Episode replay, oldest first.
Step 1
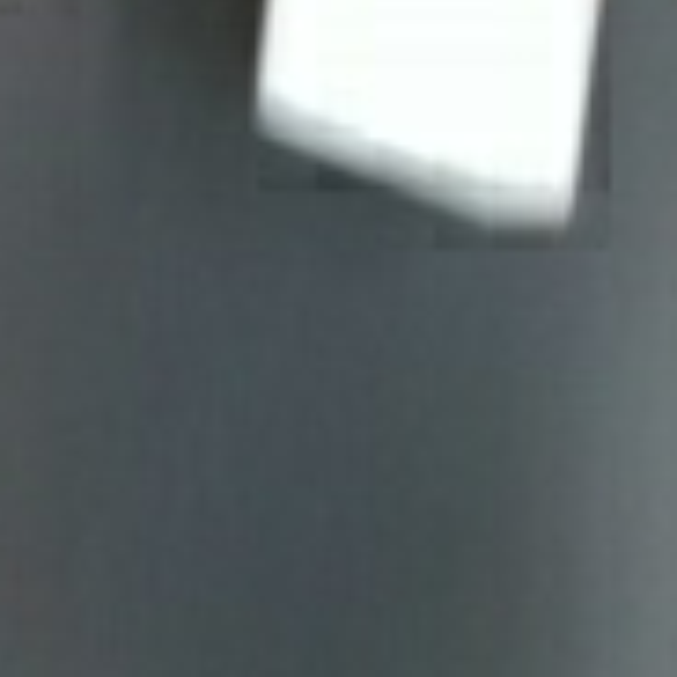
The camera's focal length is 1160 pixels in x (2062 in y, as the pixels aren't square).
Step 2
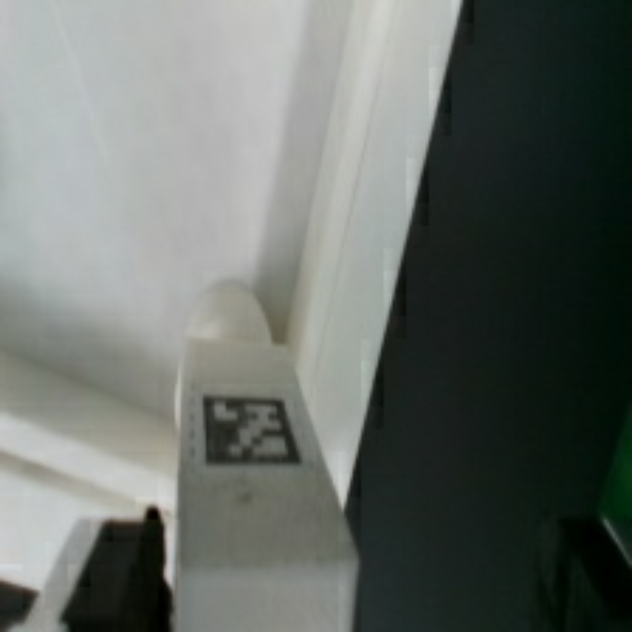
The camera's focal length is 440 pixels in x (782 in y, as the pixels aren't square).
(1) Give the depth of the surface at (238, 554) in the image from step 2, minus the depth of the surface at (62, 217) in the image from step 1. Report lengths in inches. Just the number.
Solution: -2.1
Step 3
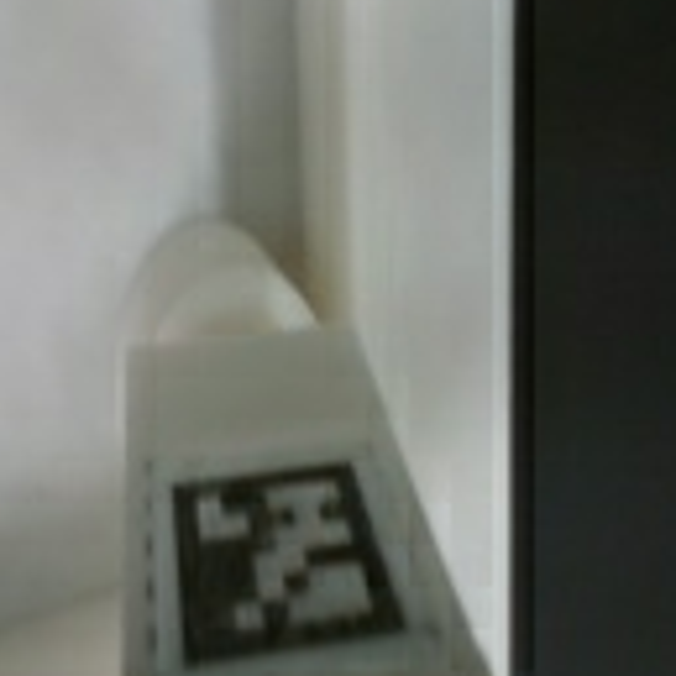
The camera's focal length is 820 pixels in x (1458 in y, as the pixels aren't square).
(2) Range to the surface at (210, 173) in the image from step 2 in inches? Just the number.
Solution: 6.2
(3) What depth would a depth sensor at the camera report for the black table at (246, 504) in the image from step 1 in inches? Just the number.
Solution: 5.5
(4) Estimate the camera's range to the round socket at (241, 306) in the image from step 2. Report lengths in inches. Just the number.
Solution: 6.2
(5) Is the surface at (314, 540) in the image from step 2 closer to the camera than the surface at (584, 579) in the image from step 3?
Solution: yep
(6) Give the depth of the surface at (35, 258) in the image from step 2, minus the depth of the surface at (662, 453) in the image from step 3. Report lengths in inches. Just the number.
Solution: -1.4
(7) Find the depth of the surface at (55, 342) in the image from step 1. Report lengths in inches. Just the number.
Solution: 5.4
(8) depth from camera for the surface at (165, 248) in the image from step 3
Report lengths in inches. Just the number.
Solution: 5.5
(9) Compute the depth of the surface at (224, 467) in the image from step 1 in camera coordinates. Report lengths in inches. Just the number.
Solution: 5.5
